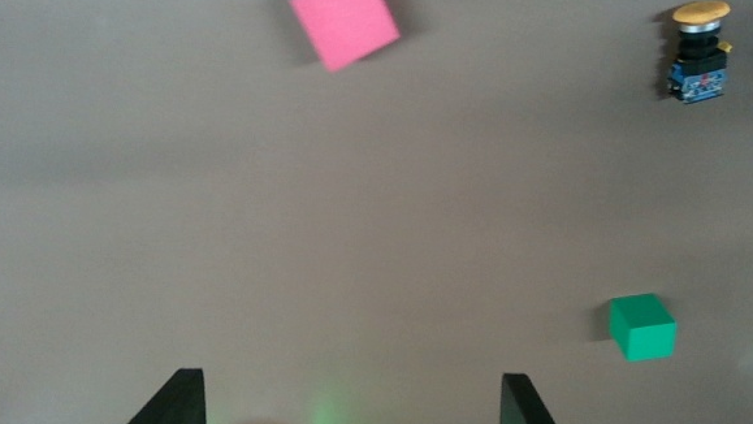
Operator: Judging by the image, how wide do you think the green cube at x=643, y=327 is, in metres? Use a full sentence.
Robot: The physical width of the green cube at x=643, y=327 comes out to 0.069 m.
